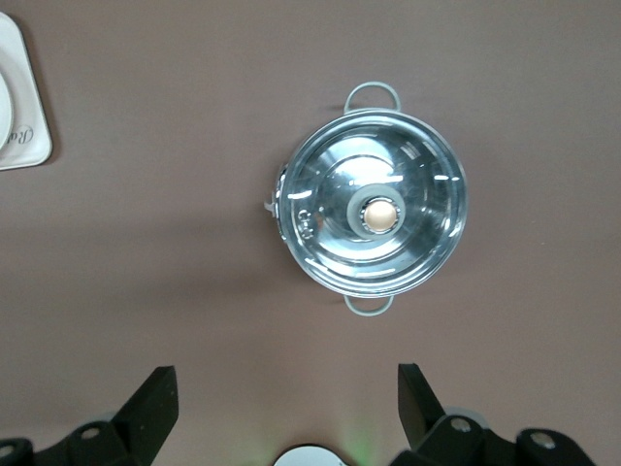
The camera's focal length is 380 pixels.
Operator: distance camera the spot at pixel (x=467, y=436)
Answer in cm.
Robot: 9.9 cm
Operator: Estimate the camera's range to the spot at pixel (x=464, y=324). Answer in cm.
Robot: 65.7 cm
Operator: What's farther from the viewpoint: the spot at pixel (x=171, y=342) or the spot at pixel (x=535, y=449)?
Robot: the spot at pixel (x=171, y=342)
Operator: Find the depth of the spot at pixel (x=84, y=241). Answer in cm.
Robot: 62.6 cm
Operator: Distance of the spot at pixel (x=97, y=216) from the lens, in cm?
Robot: 61.6 cm
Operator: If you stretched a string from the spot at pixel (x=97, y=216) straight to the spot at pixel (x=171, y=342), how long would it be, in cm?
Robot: 25.0 cm
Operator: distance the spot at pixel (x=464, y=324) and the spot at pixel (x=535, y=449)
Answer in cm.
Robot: 61.3 cm
